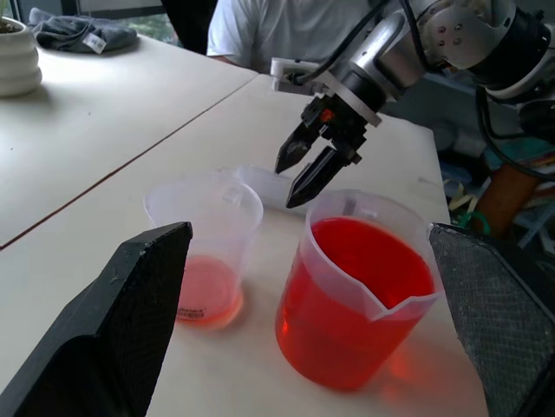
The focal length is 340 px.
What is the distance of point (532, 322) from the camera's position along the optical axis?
6.0 centimetres

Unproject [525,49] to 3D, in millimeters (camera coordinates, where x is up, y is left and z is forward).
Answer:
(128, -195, 266)

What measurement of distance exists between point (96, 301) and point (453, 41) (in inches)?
11.98

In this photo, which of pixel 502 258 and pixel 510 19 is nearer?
pixel 502 258

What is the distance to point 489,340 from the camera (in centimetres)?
7.2

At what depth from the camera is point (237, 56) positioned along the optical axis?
3.086ft

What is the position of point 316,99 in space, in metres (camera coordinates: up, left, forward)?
(0.104, -0.036, 0.318)

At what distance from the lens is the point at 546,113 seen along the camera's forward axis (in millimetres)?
280

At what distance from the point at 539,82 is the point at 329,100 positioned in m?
0.171

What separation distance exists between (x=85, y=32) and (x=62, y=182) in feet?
1.471

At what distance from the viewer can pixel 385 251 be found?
0.254 m

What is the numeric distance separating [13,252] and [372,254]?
0.287 meters

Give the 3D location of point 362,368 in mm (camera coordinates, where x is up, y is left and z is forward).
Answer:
(-106, -57, 228)

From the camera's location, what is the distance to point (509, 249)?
0.071 meters

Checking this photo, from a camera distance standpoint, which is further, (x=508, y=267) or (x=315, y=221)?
(x=315, y=221)

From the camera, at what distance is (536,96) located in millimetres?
284

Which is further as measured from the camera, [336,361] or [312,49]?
[312,49]

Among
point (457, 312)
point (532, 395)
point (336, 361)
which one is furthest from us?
point (336, 361)

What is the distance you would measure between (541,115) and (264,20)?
822 mm

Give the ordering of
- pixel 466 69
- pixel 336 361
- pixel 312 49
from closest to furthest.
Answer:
pixel 336 361, pixel 466 69, pixel 312 49

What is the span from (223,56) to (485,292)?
0.997 m

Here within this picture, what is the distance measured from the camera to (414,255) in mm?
239

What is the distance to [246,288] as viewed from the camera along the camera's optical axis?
0.294 m
